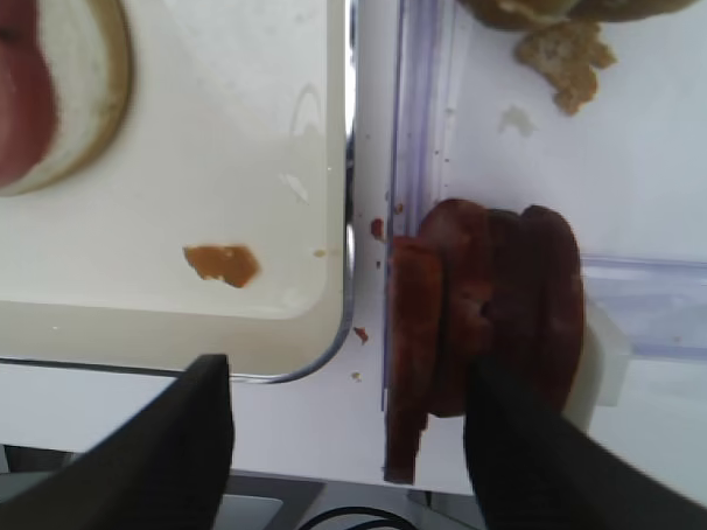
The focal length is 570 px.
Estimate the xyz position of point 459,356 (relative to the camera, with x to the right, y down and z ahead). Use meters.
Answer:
(0.025, 0.022, 0.136)

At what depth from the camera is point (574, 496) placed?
0.236 ft

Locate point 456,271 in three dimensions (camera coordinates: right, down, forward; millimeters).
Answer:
(25, 2, 136)

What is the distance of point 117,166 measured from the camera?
7.41 inches

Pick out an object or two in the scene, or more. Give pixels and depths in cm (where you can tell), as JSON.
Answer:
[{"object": "meat patties", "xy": [483, 323], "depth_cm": 13.5}, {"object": "small orange-brown crumb", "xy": [221, 263], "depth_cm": 19.8}, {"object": "tray", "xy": [208, 320], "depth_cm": 20.6}, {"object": "clear holder", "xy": [650, 320]}]

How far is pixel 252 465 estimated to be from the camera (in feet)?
0.305

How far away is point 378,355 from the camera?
0.210 meters

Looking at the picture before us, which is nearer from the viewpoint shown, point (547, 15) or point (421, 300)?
point (547, 15)

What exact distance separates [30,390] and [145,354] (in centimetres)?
7.2

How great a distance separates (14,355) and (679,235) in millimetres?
221

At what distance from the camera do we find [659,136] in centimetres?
16.9

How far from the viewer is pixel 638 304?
0.624ft

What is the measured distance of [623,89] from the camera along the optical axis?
6.52 inches

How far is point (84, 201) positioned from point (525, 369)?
0.152 meters

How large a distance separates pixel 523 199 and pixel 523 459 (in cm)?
11.5

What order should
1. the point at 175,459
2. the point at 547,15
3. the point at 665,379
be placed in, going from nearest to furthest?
the point at 175,459, the point at 547,15, the point at 665,379

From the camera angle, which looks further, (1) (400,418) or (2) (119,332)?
(2) (119,332)

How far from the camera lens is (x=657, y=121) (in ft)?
0.551
